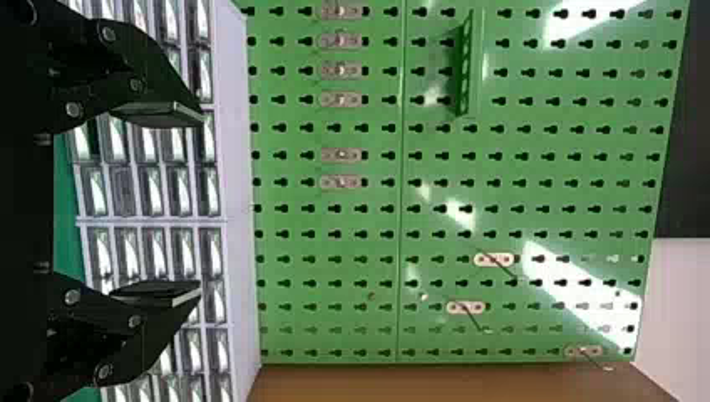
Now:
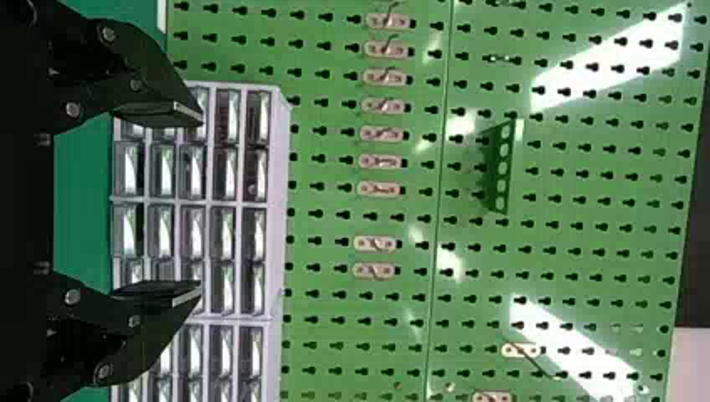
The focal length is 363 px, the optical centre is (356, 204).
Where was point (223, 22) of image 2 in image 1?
out of view
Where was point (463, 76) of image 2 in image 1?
out of view
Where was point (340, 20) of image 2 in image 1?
out of view
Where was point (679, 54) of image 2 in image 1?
out of view
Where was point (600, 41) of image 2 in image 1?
out of view
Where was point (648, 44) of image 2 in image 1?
out of view
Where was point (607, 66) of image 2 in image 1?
out of view
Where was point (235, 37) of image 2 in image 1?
out of view
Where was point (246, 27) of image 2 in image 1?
out of view
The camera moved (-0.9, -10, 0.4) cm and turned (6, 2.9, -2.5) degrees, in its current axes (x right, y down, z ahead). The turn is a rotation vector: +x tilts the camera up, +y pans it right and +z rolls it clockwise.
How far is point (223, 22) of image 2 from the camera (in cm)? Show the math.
Same point in image 1: out of view, so can't triangulate
Depth by eye: about 71.7 cm
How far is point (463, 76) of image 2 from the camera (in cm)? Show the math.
Same point in image 1: out of view, so can't triangulate
Depth by eye: about 74.8 cm
